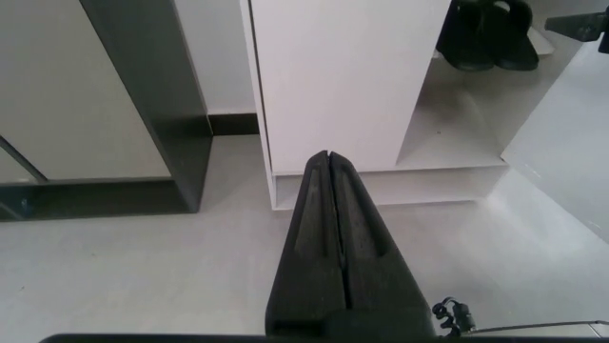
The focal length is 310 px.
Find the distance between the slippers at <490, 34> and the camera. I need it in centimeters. 51.1 cm.
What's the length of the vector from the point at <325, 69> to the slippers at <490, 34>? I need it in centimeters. 29.4 cm.
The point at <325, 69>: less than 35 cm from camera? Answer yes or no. No.
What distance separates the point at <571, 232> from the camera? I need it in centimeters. 70.1 cm.
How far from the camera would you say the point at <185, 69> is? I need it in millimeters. 676 mm.
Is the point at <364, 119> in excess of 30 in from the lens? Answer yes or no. No.
